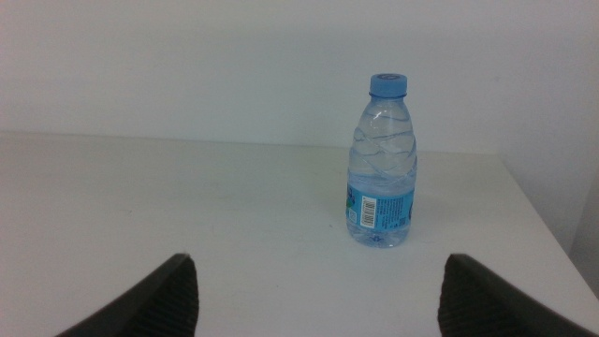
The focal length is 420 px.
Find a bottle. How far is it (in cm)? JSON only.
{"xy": [384, 162], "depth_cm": 38.0}
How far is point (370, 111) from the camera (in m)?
0.38
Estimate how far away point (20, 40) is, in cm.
62.9
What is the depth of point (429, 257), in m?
0.40
